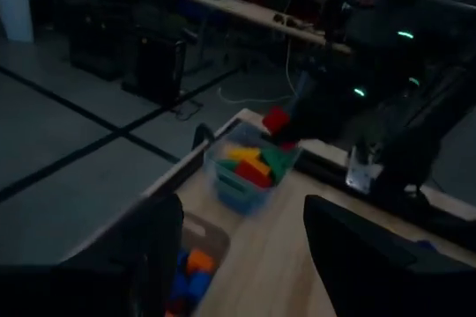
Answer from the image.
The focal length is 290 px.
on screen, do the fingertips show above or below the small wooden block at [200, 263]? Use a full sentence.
In the image, the fingertips are above the small wooden block at [200, 263].
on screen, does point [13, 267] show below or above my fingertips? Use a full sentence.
In the image, point [13, 267] is below the fingertips.
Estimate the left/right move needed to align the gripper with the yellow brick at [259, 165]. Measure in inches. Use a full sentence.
To line the gripper up with the yellow brick at [259, 165], it needs to move 2.4 in right.
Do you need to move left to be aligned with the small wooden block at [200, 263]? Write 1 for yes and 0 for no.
1
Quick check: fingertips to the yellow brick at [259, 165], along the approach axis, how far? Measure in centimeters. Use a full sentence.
Ignoring sideways offset, the yellow brick at [259, 165] is ahead of the fingertips along the approach axis by 40.8 cm.
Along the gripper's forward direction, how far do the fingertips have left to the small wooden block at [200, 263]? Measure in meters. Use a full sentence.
The along-axis distance from the fingertips to the small wooden block at [200, 263] works out to 0.211 m.
